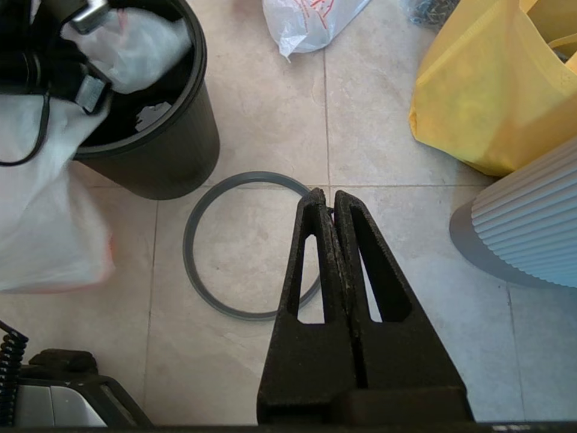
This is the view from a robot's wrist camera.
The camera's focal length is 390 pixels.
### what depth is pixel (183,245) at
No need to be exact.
About 0.67m from the camera.

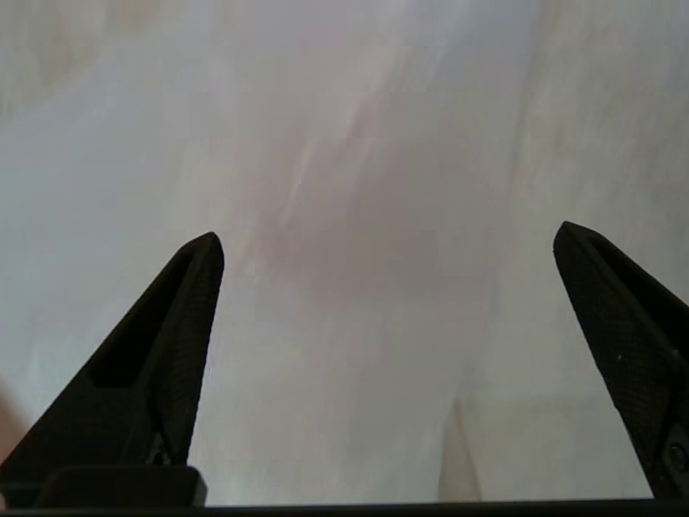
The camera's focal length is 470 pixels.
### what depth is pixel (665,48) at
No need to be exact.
About 0.24m from the camera.

